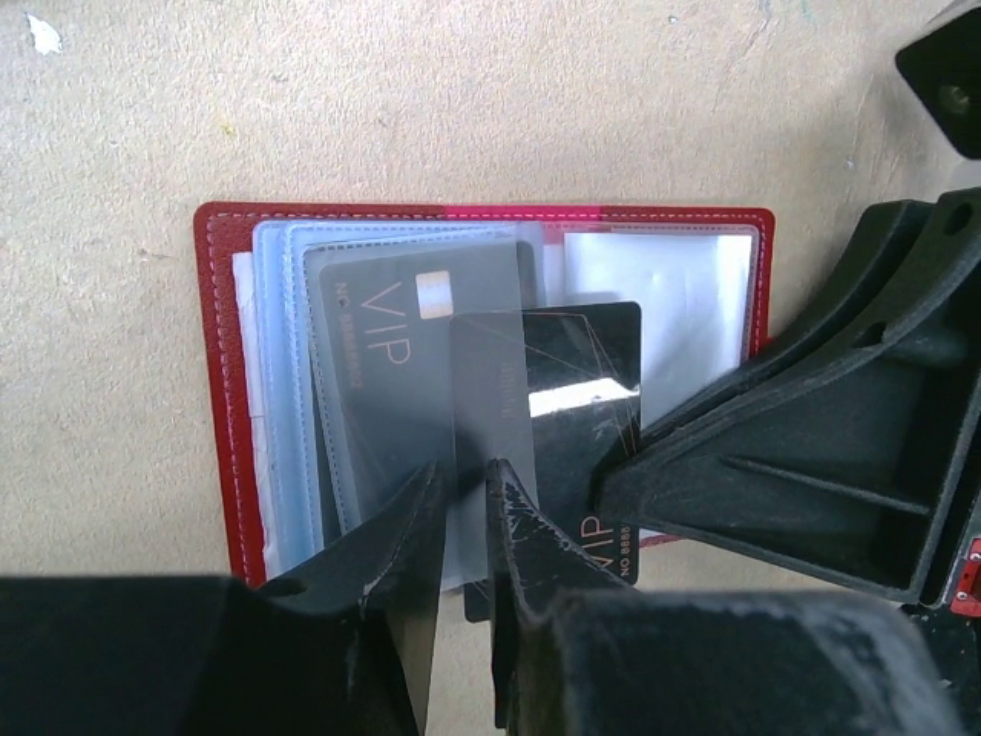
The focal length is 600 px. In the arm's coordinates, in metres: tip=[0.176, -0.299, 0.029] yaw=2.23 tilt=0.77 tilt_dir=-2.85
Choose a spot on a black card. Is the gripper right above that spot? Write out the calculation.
Black card: pixel (577, 353)
Where the gripper would land: (459, 467)
Offset right in the picture ≈ 0.032 m
Offset up in the picture ≈ 0.028 m
Picture right, in the arm's axes = (cos(yaw), sin(yaw)) = (cos(2.23), sin(2.23)) = (-0.612, 0.790)
Picture up, in the arm's axes = (-sin(yaw), cos(yaw)) = (-0.790, -0.612)
Move = offset right × picture right + offset up × picture up = 0.032 × (-0.612, 0.790) + 0.028 × (-0.790, -0.612) = (-0.042, 0.008) m
New position = tip + move = (0.176, -0.299) + (-0.042, 0.008) = (0.134, -0.291) m
Distance to move = √((-0.042)² + 0.008²) = 0.043 m
Lined up (within 0.02 m)? 0.043 ≥ 0.02, so no
